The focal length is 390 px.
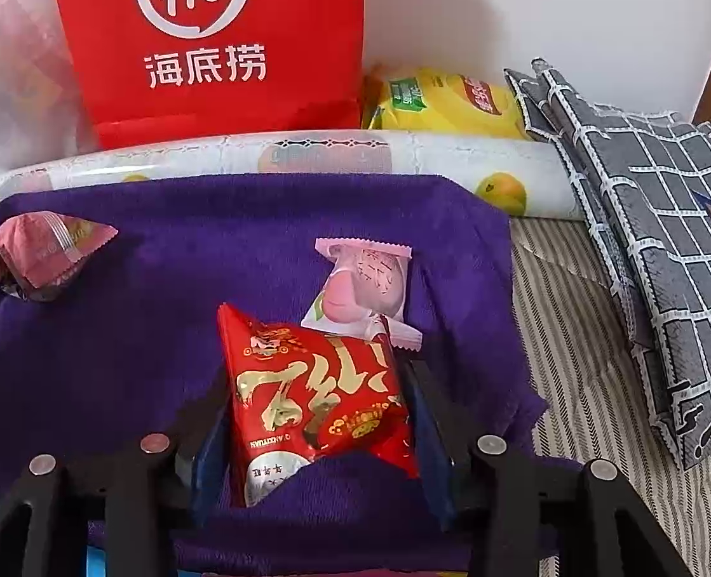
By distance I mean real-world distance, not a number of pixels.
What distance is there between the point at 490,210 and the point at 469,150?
49mm

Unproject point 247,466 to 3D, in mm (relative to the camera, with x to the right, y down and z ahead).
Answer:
(-25, 42, 83)

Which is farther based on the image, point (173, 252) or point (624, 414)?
point (173, 252)

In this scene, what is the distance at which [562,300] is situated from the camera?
0.221 metres

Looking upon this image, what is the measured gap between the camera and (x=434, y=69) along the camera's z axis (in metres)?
0.324

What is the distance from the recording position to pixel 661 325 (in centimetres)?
15.9

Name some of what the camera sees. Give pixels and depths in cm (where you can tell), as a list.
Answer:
- red snack packet (318, 404): 9.3 cm
- rolled printed sheet (255, 156): 22.8 cm
- pale pink wrapped snack (368, 282): 18.5 cm
- yellow pack (445, 97): 28.7 cm
- grey checked cloth (668, 231)
- dark pink round snack (44, 249): 16.3 cm

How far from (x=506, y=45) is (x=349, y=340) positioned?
35.4 centimetres

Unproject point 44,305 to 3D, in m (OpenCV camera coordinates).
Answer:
(-0.193, 0.013, 0.188)

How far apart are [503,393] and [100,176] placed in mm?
271

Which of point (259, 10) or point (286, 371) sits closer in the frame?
point (286, 371)

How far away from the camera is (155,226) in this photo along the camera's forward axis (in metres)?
0.229

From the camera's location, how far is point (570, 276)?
0.769 ft

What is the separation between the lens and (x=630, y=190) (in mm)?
188

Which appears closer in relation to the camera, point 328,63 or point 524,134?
point 328,63

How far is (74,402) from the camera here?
0.156 metres

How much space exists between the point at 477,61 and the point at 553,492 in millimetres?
376

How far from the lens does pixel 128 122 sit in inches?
10.07
